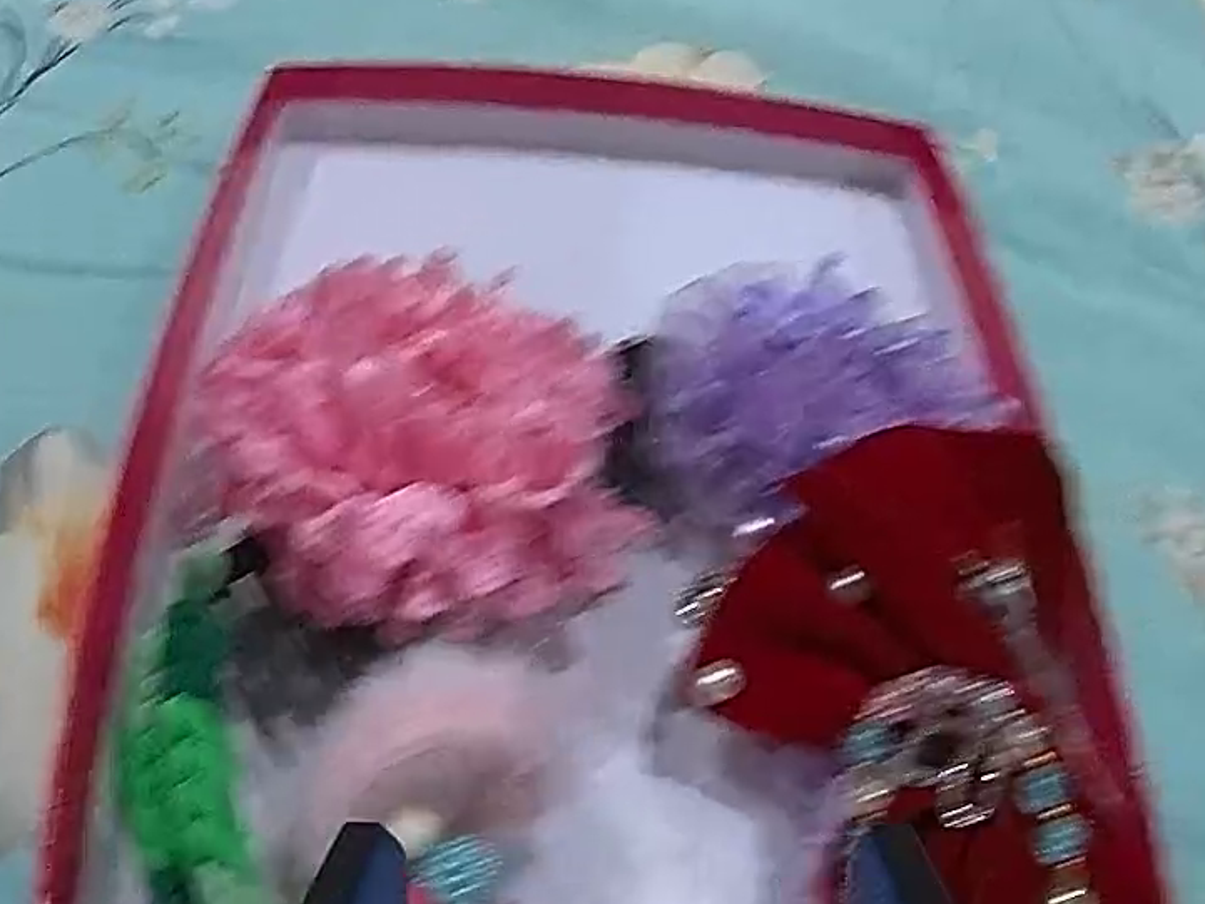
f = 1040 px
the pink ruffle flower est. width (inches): 3
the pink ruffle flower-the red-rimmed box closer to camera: pink ruffle flower
